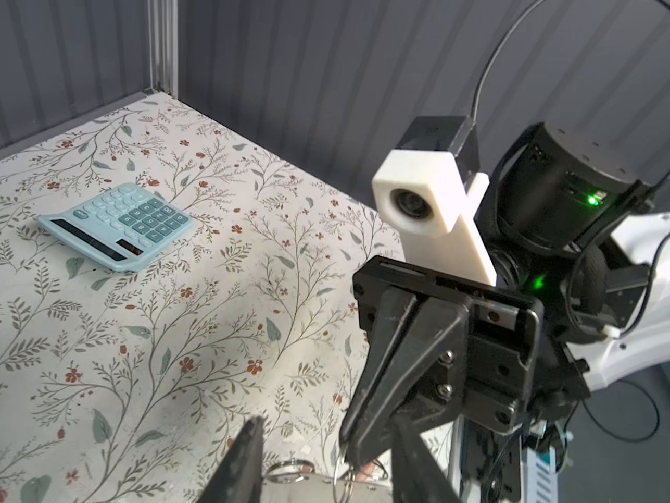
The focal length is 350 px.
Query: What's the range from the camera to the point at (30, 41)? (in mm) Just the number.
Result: 480
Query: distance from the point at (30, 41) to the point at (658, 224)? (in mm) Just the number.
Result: 772
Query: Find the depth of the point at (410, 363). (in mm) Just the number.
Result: 166
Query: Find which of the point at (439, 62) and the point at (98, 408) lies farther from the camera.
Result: point at (439, 62)
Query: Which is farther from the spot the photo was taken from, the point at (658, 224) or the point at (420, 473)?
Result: point at (658, 224)
